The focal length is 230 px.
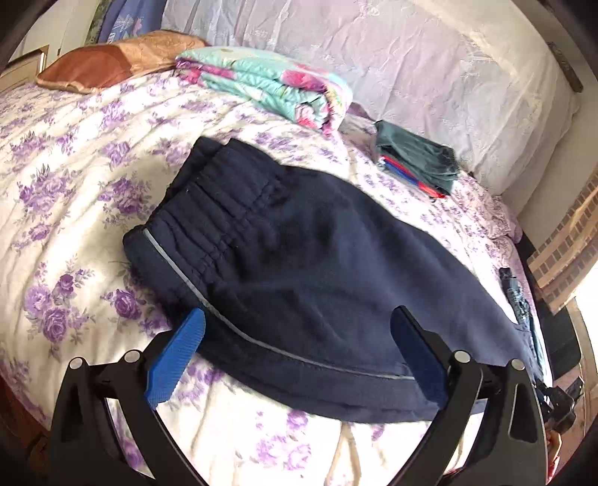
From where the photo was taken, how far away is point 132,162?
0.553ft

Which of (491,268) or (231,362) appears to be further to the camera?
(491,268)

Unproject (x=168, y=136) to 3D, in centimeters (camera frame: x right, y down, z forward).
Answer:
(-15.4, -13.1, 22.3)

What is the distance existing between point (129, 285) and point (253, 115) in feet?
1.223

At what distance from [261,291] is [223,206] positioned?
54 millimetres

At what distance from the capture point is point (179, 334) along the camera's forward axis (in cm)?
8.0

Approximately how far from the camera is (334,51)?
0.589 m

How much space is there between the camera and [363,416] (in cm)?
10.9

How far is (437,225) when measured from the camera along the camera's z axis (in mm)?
440

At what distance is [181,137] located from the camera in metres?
0.234

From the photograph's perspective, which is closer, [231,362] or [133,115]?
[231,362]

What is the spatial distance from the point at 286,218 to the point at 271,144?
220 millimetres

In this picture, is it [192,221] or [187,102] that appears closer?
[192,221]

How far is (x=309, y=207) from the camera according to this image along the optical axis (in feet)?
0.495

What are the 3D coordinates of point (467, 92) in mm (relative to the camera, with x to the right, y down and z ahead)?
(634, -570, 533)

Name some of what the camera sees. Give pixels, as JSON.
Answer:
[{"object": "floral bed", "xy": [67, 187]}]

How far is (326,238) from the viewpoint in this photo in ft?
0.482

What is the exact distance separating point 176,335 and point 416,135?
0.681m
